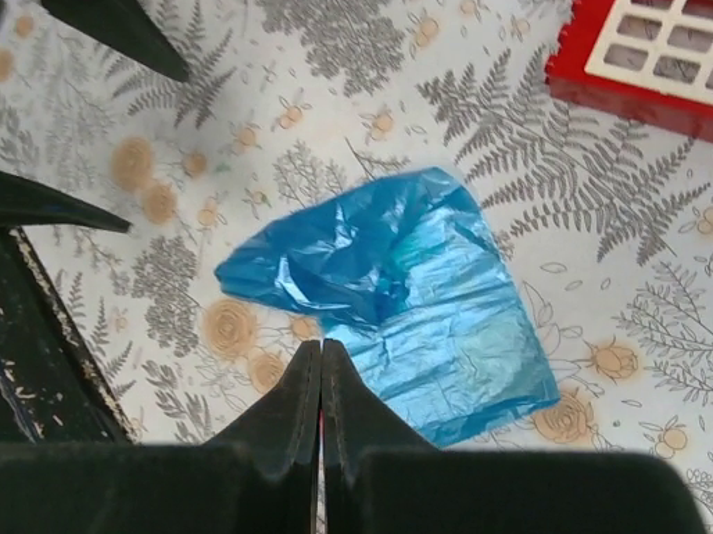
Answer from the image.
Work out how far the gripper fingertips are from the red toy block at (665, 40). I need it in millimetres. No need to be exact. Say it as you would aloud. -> two hundred twenty millimetres
